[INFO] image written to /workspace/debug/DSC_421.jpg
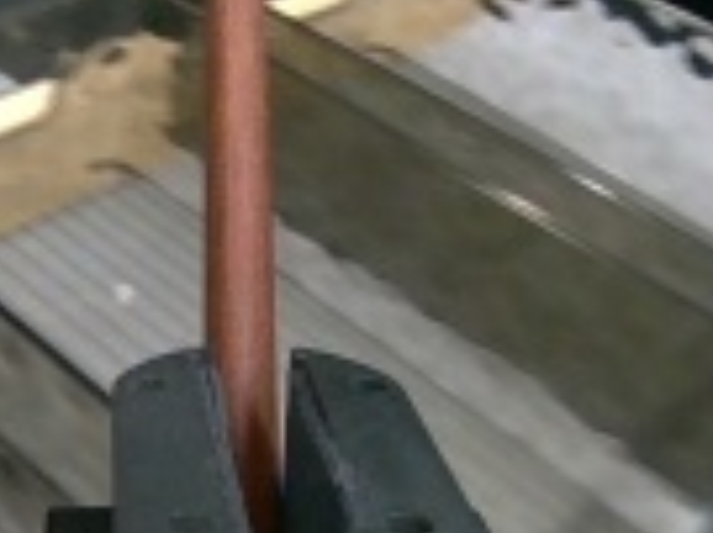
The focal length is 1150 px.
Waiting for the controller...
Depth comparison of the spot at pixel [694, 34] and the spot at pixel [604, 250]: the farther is the spot at pixel [694, 34].
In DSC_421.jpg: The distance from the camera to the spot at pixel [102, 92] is 42 cm.
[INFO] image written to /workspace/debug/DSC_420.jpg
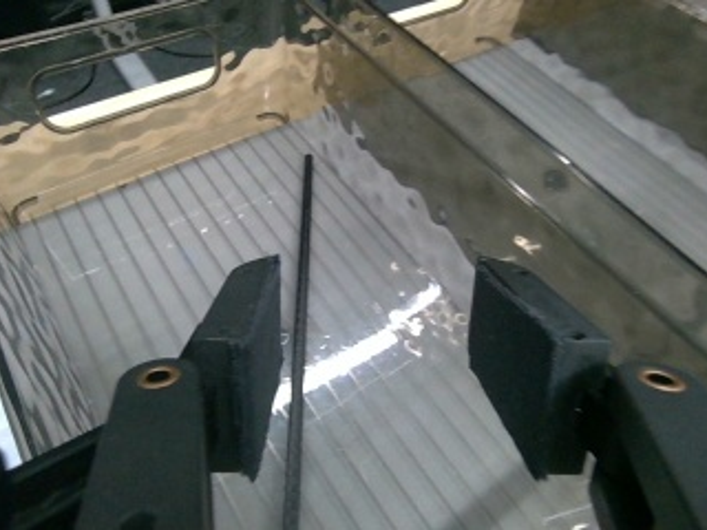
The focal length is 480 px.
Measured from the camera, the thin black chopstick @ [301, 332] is 20 cm away.
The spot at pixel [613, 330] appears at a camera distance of 15 cm.
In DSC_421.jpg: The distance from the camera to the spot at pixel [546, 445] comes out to 38 cm.
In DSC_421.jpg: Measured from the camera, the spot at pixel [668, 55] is 50 cm away.
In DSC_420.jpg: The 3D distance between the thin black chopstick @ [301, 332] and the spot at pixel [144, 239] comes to 9 cm.
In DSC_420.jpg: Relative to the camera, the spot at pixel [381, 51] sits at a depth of 22 cm.
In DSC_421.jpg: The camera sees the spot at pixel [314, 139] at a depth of 39 cm.
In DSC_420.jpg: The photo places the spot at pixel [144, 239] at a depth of 22 cm.
